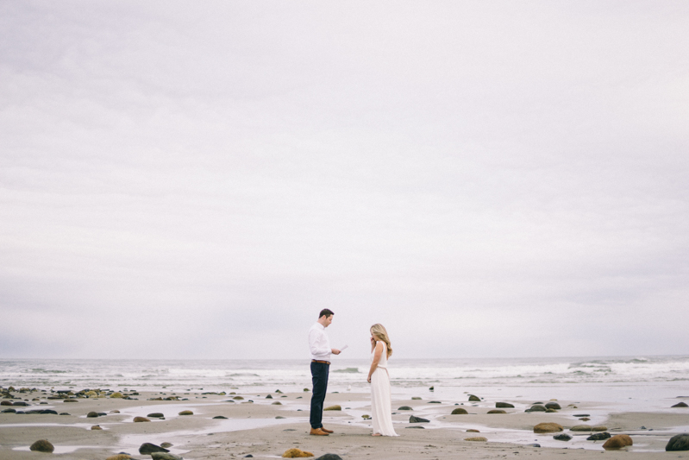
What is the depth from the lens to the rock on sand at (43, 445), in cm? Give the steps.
Edges: (30, 446), (54, 449)
True size parallel to the image plane ~ 35.0 cm
Size in the image = sqrt((54 - 30)**2 + (449 - 446)**2) = 24 px
Focal length ~ 490 px
Depth = focal length * true size / size in the image = 490 * 35.0 / 24 = 714.6 cm
